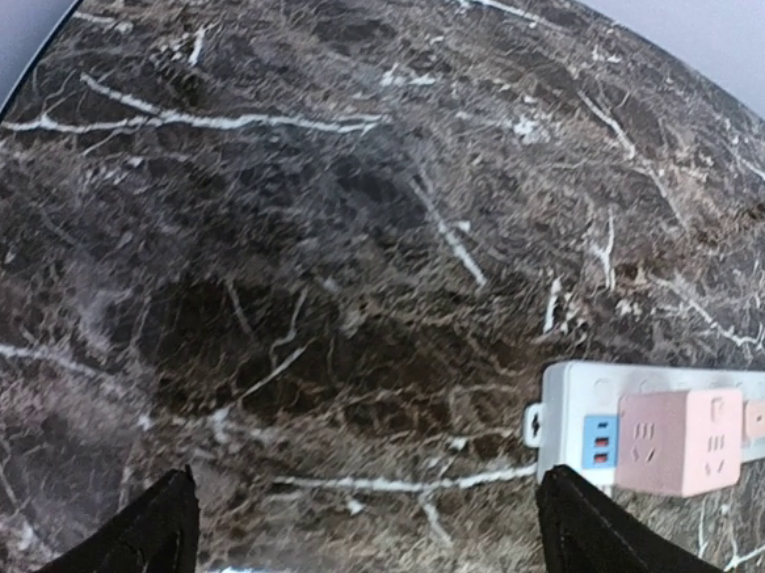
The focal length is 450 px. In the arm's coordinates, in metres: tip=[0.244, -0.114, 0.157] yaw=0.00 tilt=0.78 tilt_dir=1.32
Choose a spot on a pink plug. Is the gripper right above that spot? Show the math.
Pink plug: pixel (680, 441)
Where the gripper would land: (308, 446)
Offset right in the picture ≈ 0.184 m
Offset up in the picture ≈ -0.012 m
Picture right, in the arm's axes = (cos(yaw), sin(yaw)) = (cos(0.00), sin(0.00)) = (1.000, 0.000)
Picture up, in the arm's axes = (-sin(yaw), cos(yaw)) = (0.000, 1.000)
Move = offset right × picture right + offset up × picture up = 0.184 × (1.000, 0.000) + (-0.012) × (0.000, 1.000) = (0.184, -0.012) m
Goal = tip + move = (0.244, -0.114) + (0.184, -0.012) = (0.428, -0.126) m
Distance to move = √(0.184² + (-0.012)²) = 0.184 m
Lined up (within 0.02 m)? 0.184 ≥ 0.02, so no
